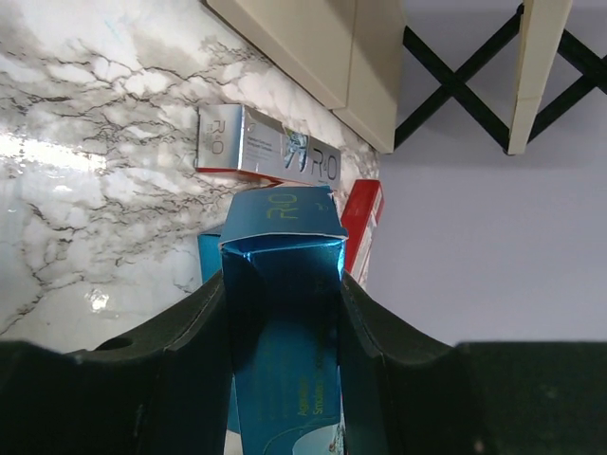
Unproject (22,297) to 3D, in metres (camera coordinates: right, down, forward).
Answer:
(-0.142, 0.033, 0.184)

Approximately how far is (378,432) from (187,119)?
0.255 metres

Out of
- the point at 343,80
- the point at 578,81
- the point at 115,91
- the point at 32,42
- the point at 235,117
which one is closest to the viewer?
the point at 32,42

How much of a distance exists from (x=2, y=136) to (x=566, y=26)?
2.643 ft

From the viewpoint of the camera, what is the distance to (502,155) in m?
0.665

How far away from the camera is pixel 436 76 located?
639 mm

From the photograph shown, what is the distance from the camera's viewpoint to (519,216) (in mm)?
650

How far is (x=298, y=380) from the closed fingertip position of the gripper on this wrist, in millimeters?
38

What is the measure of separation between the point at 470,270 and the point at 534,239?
0.385ft

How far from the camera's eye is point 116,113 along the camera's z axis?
0.219 metres

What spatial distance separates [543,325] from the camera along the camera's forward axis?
0.631 m

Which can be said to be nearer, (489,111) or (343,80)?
(343,80)

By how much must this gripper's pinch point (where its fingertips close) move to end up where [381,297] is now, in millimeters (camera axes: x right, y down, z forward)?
(156, 110, 586)

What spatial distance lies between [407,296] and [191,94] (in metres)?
0.574

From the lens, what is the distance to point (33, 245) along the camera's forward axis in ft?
0.612

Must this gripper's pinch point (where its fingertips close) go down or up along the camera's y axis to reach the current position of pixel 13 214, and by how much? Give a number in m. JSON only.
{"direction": "up", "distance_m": 0.027}

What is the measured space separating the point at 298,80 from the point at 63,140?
24.7cm

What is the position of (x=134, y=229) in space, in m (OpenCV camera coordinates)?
(-0.111, -0.001, 0.238)

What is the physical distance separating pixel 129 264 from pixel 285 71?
248mm

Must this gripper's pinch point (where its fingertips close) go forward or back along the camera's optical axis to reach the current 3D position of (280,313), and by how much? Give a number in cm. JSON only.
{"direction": "back", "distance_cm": 2.4}

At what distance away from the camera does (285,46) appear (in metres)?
0.321

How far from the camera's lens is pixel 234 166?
0.861ft

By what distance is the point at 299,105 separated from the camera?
409 mm

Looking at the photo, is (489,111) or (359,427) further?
(489,111)

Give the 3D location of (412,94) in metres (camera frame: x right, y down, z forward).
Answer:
(0.196, -0.255, 0.685)

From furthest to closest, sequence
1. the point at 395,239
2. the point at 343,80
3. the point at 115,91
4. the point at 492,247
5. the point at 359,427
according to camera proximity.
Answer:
the point at 395,239, the point at 492,247, the point at 343,80, the point at 115,91, the point at 359,427
